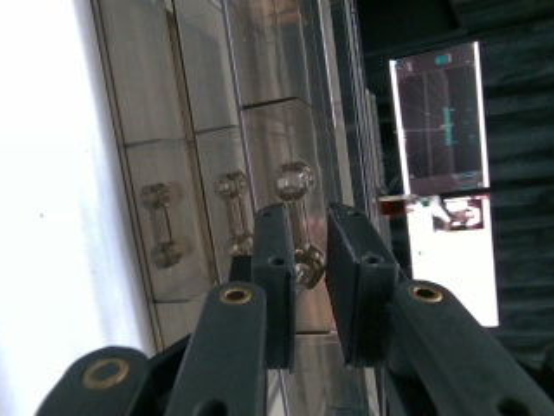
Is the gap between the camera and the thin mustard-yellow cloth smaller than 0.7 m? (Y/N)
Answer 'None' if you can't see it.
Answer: None
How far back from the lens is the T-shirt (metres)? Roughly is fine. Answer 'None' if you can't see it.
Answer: None
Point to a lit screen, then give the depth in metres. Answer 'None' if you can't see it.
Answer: (x=438, y=122), 1.6 m
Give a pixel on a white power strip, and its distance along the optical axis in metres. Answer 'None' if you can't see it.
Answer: None
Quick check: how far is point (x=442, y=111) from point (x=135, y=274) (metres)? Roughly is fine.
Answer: 1.6 m.
